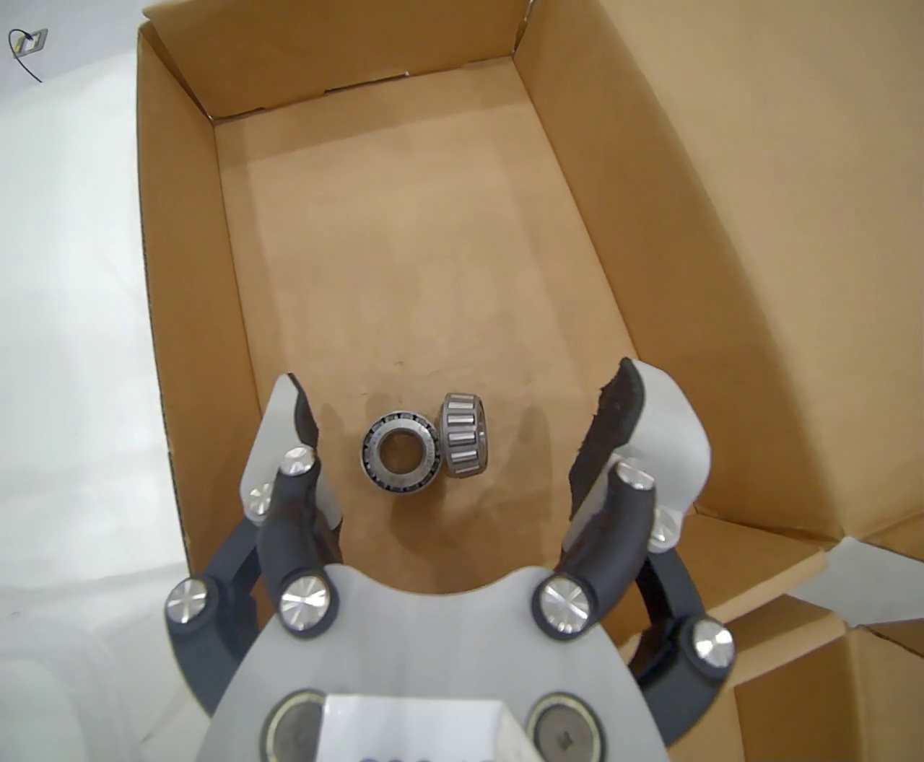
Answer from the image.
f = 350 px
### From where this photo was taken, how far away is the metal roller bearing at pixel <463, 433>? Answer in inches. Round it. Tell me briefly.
About 6in.

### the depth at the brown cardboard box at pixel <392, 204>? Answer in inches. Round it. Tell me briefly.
Around 8in.

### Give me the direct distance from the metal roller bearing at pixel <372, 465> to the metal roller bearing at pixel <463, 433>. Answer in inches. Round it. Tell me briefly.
I get 2in.

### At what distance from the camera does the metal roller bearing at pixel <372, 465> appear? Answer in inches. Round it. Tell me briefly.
I'd estimate 6in.

